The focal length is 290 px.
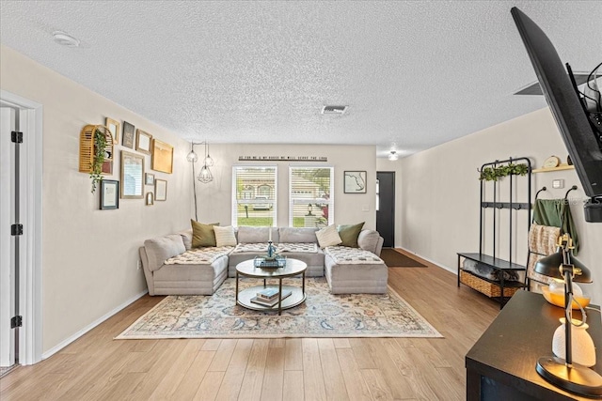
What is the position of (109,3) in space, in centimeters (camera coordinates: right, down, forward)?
(-110, -113, 165)

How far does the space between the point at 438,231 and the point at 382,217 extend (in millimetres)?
2127

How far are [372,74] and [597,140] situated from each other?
6.03 feet

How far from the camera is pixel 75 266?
2844mm

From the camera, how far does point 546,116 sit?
11.3 ft

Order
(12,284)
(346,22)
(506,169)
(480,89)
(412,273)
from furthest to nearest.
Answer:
(412,273), (506,169), (480,89), (12,284), (346,22)

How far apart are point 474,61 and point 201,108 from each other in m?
2.94

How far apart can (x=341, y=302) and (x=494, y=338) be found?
2.63 m

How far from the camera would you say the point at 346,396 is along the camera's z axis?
2.05 metres

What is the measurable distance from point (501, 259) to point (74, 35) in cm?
530

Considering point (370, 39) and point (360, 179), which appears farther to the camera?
point (360, 179)

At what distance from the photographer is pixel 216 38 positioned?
1.99 m

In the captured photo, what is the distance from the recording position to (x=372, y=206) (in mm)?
6051

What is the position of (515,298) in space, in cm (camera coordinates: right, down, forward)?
(136, 62, 182)

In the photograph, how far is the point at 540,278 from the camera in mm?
3133

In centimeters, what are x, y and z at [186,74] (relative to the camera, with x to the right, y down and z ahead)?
(-103, -114, 260)

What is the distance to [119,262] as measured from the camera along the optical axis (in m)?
3.55

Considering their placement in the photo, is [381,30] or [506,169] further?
[506,169]

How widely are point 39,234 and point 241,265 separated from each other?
80.9 inches

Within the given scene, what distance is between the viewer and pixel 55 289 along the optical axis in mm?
2619

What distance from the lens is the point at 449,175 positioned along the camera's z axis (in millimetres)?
5531

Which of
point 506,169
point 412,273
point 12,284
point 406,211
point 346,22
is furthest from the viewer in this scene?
point 406,211
